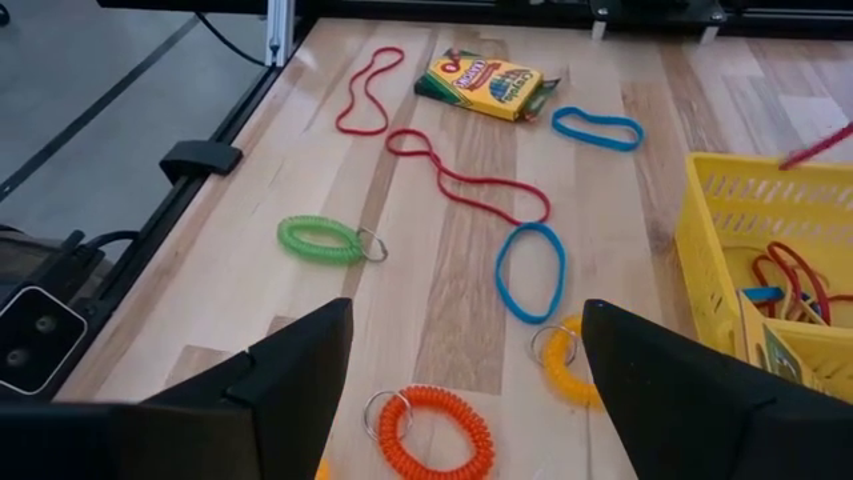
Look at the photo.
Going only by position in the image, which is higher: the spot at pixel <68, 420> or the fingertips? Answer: the fingertips
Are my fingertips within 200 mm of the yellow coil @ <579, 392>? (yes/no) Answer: yes
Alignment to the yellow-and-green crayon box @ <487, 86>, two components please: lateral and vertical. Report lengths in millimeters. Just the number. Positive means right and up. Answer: (41, 50)
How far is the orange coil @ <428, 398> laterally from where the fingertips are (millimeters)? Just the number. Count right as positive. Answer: -10
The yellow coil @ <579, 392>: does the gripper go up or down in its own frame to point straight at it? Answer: down
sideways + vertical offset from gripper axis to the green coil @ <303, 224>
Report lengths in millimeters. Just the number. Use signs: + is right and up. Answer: (-93, -35)
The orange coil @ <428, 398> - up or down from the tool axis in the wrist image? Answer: down
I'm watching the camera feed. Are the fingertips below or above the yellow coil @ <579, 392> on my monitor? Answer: above
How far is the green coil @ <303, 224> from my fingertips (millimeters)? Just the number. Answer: 205
